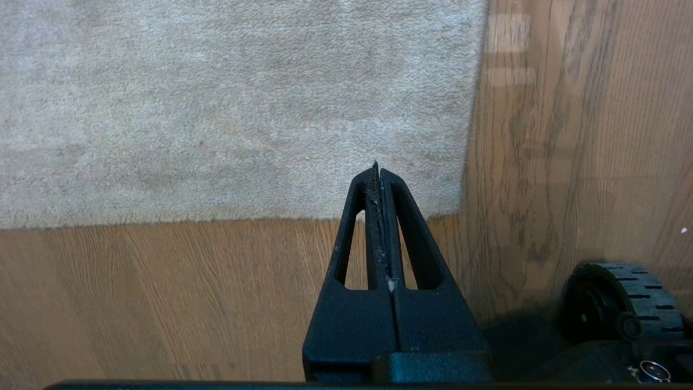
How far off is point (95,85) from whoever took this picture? Looks like 0.426 m.
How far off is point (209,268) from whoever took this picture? Looks like 0.541 m.
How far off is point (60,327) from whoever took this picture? Looks like 0.625 m.
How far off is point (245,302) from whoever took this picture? Looks like 0.566 m.
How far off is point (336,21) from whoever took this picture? Looks like 0.388 m.
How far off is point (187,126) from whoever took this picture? Looks like 0.441 m.
